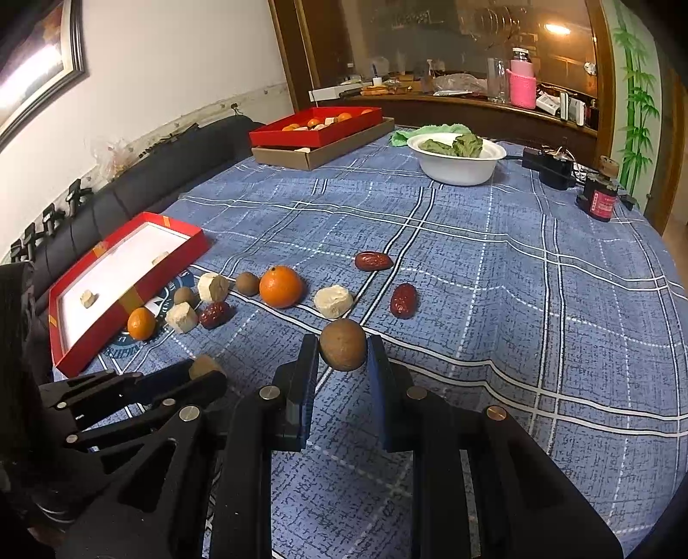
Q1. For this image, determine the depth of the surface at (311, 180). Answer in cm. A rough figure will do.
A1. 39 cm

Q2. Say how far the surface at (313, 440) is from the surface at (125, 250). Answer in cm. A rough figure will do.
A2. 46 cm

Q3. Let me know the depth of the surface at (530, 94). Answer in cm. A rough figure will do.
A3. 45 cm

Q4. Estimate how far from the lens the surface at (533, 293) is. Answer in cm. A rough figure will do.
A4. 18 cm

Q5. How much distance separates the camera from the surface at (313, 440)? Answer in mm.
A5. 131 mm

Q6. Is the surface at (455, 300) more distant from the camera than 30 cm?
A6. no

